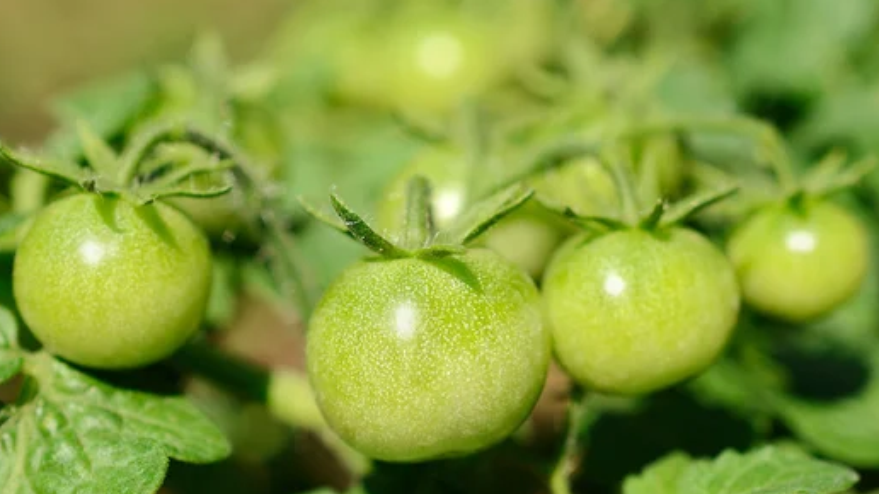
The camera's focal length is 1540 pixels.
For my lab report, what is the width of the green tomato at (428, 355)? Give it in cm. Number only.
3.1
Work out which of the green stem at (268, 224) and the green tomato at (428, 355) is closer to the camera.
green tomato
